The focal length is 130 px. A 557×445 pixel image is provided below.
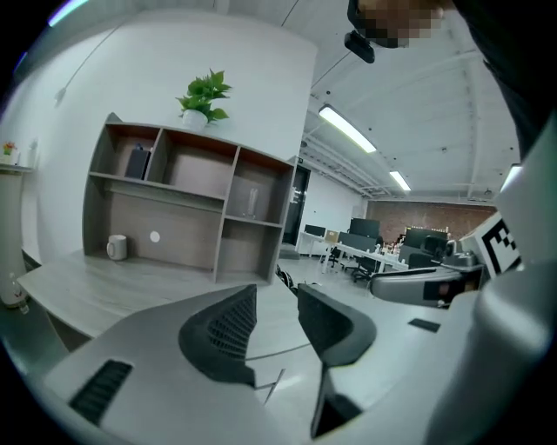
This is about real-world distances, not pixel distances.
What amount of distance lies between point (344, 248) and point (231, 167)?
2.410 m

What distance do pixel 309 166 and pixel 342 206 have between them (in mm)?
1828

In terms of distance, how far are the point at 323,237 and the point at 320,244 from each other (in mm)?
1241

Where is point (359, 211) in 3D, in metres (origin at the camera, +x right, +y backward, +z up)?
(3.102, -4.491, 0.391)

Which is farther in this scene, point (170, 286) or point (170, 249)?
point (170, 249)

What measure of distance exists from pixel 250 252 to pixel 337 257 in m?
3.253

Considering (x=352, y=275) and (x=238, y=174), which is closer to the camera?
(x=238, y=174)

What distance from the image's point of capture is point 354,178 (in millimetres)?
3683

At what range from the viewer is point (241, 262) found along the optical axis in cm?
62.6

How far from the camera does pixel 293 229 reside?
3.797 m

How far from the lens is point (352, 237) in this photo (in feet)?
7.284

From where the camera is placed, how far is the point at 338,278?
2.556 meters

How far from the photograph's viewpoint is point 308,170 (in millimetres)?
3670

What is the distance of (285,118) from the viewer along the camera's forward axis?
2.071 feet

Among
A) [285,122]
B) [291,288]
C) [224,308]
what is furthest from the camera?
[291,288]

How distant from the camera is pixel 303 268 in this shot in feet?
9.505

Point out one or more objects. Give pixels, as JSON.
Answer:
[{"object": "plant", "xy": [205, 96]}]

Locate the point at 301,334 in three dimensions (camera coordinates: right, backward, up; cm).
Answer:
(6.6, -29.7, -31.5)
